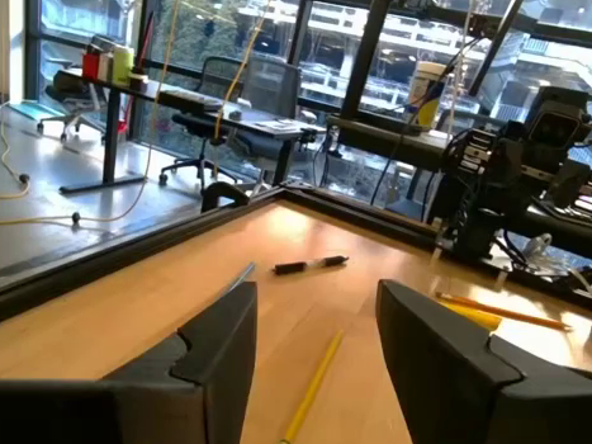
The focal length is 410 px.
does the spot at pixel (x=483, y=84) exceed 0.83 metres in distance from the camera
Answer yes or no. yes
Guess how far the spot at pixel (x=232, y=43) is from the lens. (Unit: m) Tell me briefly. About 3.43 metres.
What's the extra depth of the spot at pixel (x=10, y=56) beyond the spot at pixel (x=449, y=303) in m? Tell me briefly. Looks like 3.22 metres.
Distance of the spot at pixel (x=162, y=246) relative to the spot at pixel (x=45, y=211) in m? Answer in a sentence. That's roughly 2.27 metres.
